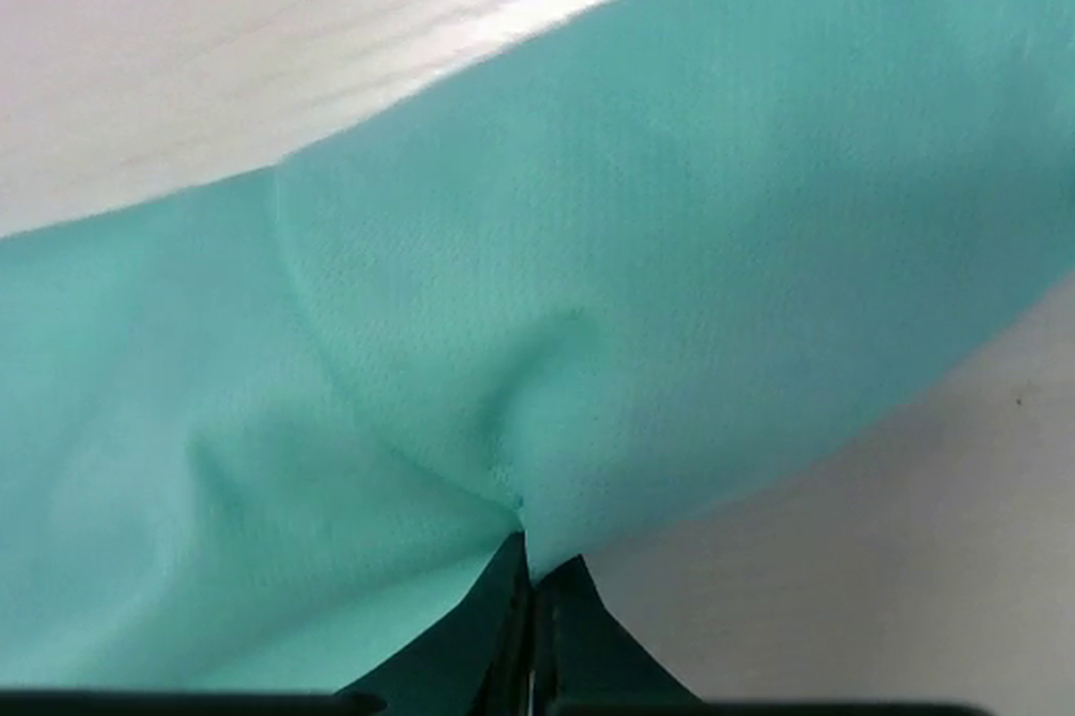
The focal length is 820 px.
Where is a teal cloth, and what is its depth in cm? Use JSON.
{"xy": [236, 421], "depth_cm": 15.5}
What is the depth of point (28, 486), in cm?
17.5
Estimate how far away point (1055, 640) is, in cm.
14.5
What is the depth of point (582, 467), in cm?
14.5
